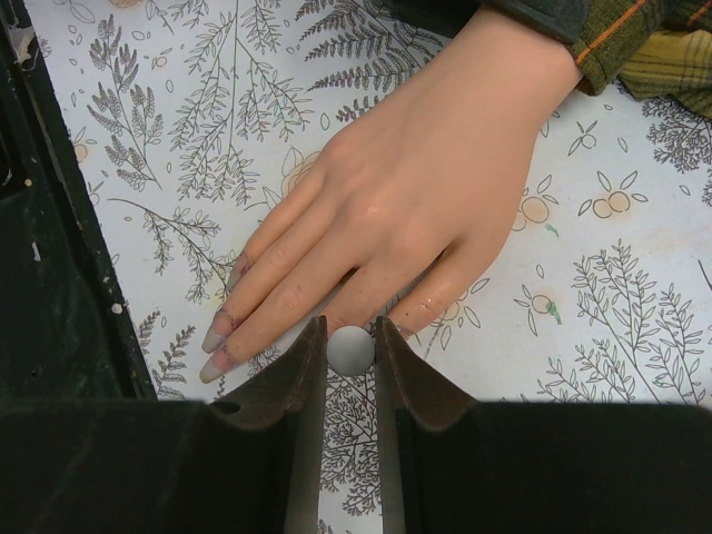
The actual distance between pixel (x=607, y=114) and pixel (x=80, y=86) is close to 10.9 inches.
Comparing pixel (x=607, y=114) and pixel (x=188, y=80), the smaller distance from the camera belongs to pixel (x=607, y=114).
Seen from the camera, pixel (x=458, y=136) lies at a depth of 6.6 inches.
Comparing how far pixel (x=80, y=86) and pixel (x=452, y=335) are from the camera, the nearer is pixel (x=452, y=335).
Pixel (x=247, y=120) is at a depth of 8.8 inches.
